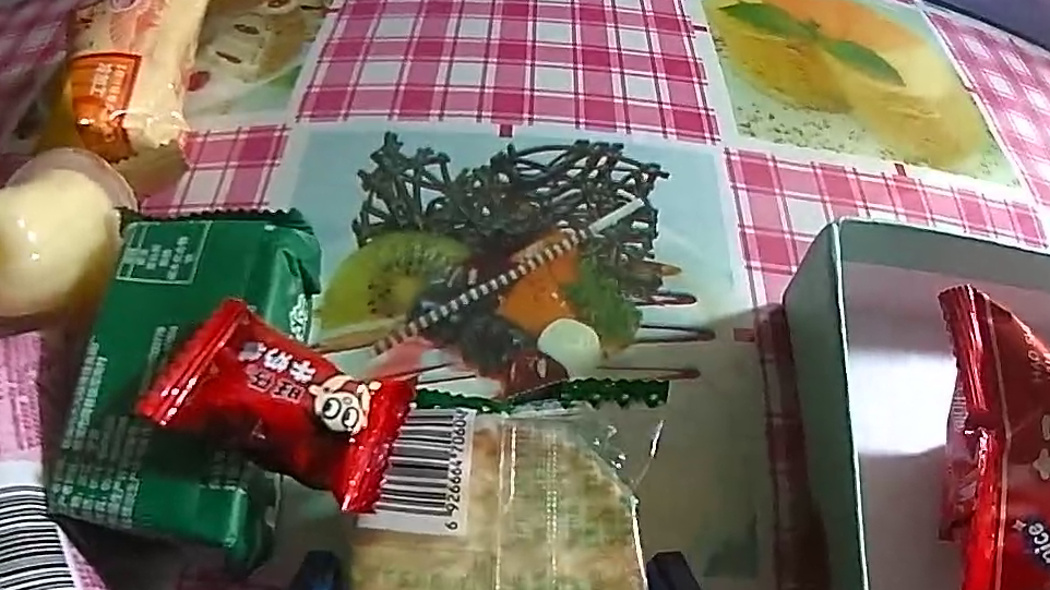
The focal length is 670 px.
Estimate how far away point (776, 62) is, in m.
0.191
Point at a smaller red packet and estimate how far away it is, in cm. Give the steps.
Location: (241, 386)
Edge pixels: (253, 459), (305, 347)
Span in pixels = √((305 − 253)² + (459 − 347)²) = 123 px
Real span ≈ 2.1 cm
Distance from the camera = focal length × real span / span in pixels = 670 × 2.1 / 123 = 11.4 cm
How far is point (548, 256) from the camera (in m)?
0.155
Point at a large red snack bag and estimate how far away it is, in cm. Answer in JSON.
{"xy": [1048, 509], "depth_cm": 8.8}
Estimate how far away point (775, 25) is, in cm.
20.1
